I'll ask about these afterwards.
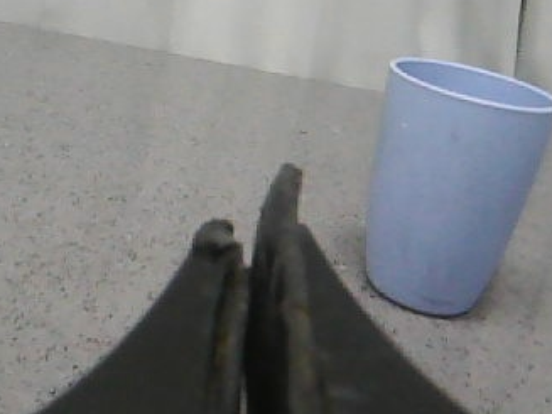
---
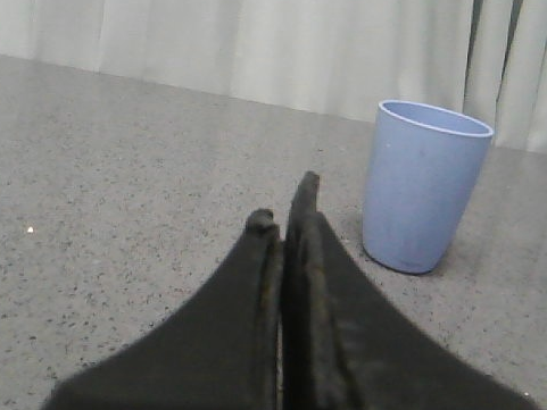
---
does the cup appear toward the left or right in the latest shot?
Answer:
right
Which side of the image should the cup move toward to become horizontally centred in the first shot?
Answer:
left
